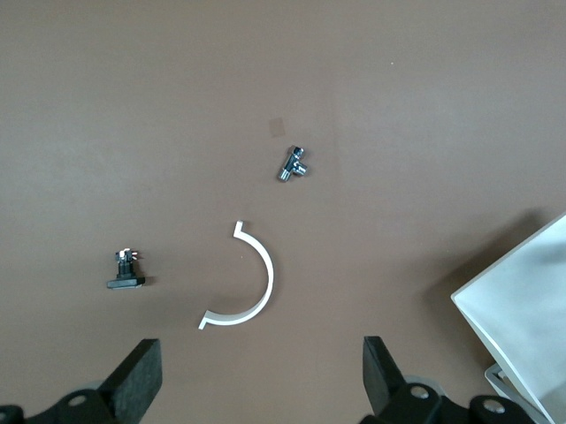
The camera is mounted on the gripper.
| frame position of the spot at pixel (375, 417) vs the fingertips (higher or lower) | Lower. |
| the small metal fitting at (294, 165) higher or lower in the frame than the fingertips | Higher. |
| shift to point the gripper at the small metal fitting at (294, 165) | Right: 23 mm, then up: 109 mm. |
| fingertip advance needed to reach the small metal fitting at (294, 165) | 402 mm. |
